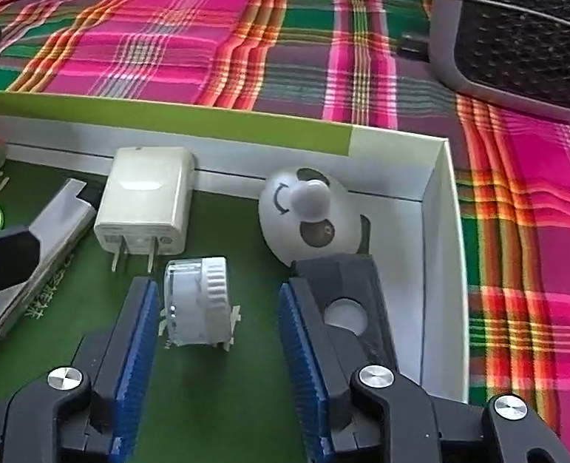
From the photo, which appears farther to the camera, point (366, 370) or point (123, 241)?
point (123, 241)

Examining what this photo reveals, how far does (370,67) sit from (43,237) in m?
0.192

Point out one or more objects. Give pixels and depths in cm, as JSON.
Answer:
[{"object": "white panda-faced toy", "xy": [311, 217], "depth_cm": 15.5}, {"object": "black remote", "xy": [344, 295], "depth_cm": 13.4}, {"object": "small white-capped jar", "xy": [195, 300], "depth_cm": 13.0}]

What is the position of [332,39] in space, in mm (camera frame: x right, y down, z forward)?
(34, -124, 278)

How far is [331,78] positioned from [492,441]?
21.2 centimetres

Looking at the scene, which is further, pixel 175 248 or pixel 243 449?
pixel 175 248

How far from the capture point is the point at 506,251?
175 millimetres

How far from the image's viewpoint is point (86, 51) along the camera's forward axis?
0.843 ft

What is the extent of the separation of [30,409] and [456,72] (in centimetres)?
23.8

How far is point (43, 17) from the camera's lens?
0.997 ft

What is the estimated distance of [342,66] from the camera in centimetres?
24.4

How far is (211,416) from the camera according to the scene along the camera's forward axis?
13.1 centimetres

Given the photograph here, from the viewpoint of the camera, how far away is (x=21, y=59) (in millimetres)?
254

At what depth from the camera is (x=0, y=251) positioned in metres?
0.115

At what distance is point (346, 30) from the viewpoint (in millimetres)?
289

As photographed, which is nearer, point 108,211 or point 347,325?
point 347,325

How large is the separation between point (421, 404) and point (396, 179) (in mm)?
117

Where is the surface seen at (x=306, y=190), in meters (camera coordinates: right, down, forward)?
(0.007, -0.014, 0.155)
